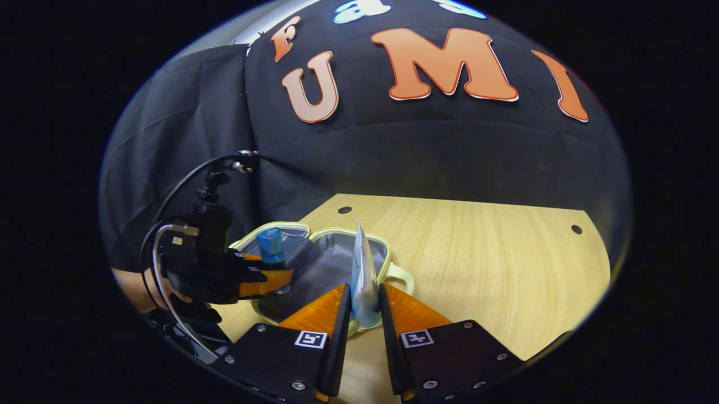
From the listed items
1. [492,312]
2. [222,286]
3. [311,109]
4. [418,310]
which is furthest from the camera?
[311,109]

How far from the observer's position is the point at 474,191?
1.624ft

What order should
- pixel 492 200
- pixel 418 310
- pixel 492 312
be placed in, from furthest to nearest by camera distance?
pixel 492 200, pixel 492 312, pixel 418 310

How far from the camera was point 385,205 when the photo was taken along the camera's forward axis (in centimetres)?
64.1

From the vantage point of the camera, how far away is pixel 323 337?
0.064m

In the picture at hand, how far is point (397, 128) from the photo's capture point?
48.4 centimetres

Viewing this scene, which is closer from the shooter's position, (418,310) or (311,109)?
(418,310)

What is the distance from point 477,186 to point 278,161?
34.38 inches

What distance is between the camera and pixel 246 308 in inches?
11.84

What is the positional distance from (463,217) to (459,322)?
0.494 meters

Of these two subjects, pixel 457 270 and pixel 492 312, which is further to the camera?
pixel 457 270

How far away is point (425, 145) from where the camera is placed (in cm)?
47.8

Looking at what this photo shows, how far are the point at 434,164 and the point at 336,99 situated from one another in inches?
15.86

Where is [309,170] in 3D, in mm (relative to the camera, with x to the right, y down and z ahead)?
(-235, -185, 773)

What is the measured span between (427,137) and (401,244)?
0.348 meters

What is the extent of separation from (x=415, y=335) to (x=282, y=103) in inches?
34.04

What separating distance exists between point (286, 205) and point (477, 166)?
821mm

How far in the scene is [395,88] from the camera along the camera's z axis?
0.398 metres

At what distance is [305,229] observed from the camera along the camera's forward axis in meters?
0.471

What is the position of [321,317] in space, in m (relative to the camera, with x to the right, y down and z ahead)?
(-0.025, 0.077, 0.091)

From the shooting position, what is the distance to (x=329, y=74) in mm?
444

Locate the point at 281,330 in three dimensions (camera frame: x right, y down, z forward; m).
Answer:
(-0.041, 0.070, 0.064)

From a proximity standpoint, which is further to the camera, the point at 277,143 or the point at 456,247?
the point at 277,143
